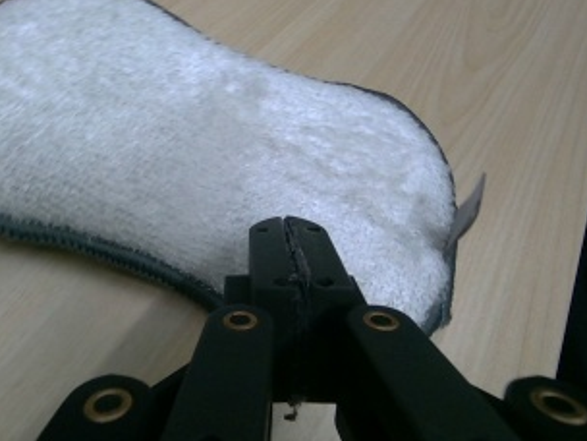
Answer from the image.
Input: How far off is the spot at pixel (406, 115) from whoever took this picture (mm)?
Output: 164
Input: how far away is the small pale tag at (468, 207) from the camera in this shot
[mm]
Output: 162
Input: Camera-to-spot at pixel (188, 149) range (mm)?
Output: 128
